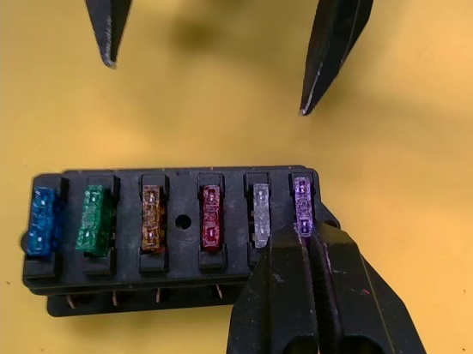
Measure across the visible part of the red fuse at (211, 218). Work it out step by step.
Physical span ≈ 2.2 cm
Opposite edges: (211, 251), (212, 185)
Apparent span = √((212 - 211)² + (251 - 185)²) = 66 px
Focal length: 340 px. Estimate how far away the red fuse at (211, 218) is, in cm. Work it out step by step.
Distance = focal length × physical span / apparent span = 340 × 2.2 / 66 = 11.3 cm
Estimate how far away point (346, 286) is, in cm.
6.7
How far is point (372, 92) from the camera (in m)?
0.150
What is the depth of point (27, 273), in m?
0.099
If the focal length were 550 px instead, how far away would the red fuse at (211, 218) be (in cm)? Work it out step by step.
Distance = focal length × physical span / apparent span = 550 × 2.2 / 66 = 18.3 cm
